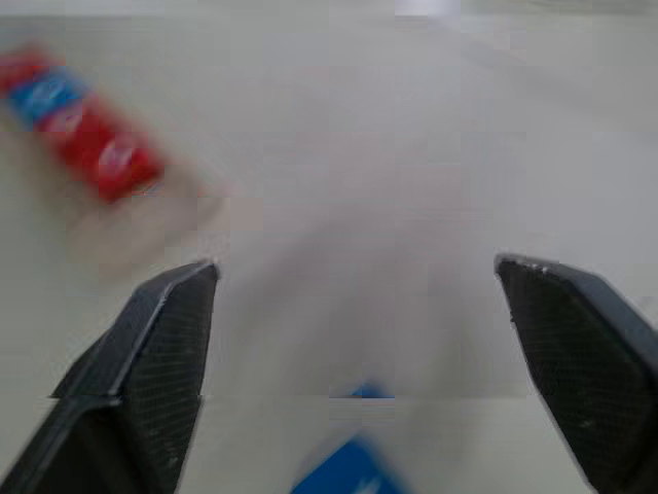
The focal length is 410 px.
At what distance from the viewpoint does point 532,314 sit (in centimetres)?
8.6

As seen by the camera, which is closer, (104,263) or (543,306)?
(543,306)

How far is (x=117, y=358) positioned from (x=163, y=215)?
5.12 inches

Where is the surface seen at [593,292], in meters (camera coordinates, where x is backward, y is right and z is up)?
(-0.070, 0.047, -0.008)

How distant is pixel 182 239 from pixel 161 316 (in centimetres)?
11.1

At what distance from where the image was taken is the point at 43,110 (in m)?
0.200

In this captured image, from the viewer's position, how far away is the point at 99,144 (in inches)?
7.46

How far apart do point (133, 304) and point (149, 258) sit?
0.343 feet

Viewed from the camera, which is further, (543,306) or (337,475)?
(337,475)

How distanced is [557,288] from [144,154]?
179 millimetres

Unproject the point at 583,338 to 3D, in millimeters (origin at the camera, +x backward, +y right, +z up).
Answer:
(-69, 44, -16)

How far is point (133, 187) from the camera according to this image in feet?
0.605

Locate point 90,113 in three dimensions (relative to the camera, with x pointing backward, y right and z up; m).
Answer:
(-0.201, -0.117, 0.066)

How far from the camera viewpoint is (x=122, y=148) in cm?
18.9

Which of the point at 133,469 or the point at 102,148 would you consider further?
the point at 102,148

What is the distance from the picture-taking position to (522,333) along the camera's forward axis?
0.091 metres

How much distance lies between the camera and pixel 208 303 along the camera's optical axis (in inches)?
3.61

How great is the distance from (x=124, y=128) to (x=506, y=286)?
190mm

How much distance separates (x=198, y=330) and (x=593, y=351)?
73 millimetres

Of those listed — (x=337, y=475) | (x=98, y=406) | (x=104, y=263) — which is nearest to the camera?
(x=98, y=406)

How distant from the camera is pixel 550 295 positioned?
78 millimetres

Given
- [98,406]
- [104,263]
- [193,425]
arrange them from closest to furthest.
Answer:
[98,406], [193,425], [104,263]

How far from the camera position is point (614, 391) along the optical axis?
63 mm
